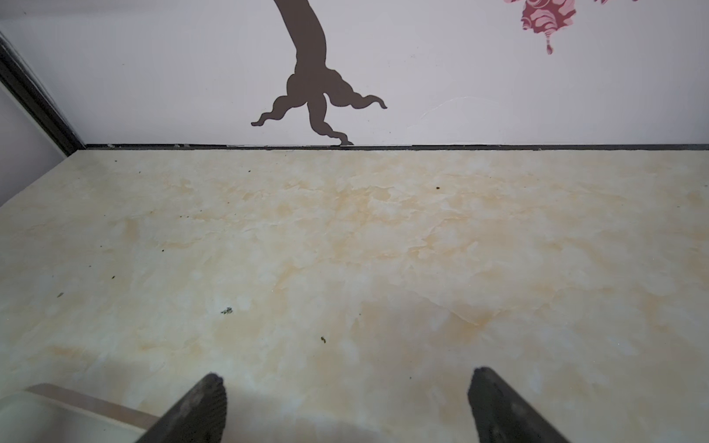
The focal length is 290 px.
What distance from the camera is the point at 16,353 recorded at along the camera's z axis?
30.8 centimetres

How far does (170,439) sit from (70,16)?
0.71 meters

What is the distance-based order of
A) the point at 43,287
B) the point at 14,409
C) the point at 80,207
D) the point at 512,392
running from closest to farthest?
the point at 512,392 < the point at 14,409 < the point at 43,287 < the point at 80,207

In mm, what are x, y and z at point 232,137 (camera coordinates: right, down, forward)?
(-243, -156, 577)

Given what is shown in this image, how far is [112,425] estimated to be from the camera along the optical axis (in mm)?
248

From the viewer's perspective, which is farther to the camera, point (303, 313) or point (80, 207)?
point (80, 207)

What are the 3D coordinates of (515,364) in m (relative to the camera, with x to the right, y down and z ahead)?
(0.134, 0.112, 0.250)

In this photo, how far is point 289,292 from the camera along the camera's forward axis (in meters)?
0.32

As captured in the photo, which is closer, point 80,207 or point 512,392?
point 512,392

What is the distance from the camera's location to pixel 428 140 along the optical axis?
506mm

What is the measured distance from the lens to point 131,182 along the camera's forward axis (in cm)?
50.7

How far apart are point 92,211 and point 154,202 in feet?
0.35

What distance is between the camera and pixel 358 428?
9.12 inches

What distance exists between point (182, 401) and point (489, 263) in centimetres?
30.6

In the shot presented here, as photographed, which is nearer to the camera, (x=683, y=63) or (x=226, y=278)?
(x=226, y=278)

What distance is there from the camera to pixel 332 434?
23.1 cm

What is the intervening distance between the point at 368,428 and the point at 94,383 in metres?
0.27

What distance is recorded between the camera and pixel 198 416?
0.256 feet

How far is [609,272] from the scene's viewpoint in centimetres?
29.6

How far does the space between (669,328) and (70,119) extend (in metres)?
1.01

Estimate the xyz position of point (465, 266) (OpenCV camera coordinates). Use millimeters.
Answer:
(118, 45, 319)

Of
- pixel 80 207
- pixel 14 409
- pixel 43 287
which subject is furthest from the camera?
pixel 80 207

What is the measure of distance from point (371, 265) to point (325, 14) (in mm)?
344
